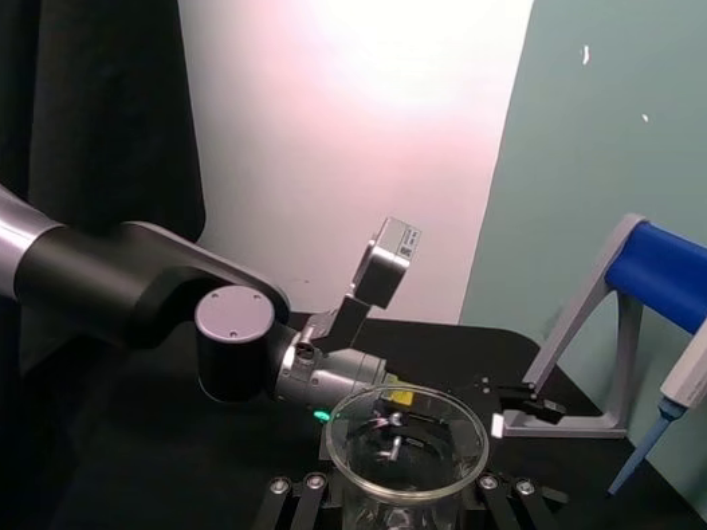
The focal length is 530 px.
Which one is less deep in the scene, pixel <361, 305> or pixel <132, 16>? pixel <361, 305>
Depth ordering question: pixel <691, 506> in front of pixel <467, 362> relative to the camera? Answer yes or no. yes
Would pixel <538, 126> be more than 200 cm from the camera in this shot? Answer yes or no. no
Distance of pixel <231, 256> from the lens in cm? around 111.6 cm
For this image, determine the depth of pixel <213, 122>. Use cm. around 101.3 cm
